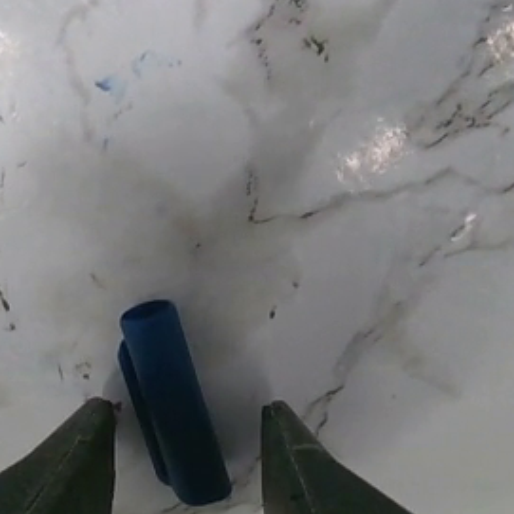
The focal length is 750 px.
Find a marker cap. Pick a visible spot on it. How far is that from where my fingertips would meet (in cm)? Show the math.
Where the fingertips would meet: pixel (189, 413), depth ≈ 14.9 cm
Marker cap: pixel (162, 353), depth ≈ 14.0 cm
Ahead = object depth − fingertip depth = 14.0 − 14.9 = -0.9 cm
Right of the fingertips ≈ -0.5 cm
Down from the fingertips ≈ -1.2 cm
Straight-line distance = √(ahead² + right² + down²) = √((-0.9)² + (-0.5)² + (-1.2)²) = 1.6 cm
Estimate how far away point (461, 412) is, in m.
0.158
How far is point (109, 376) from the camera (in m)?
0.150
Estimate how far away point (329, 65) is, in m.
0.130
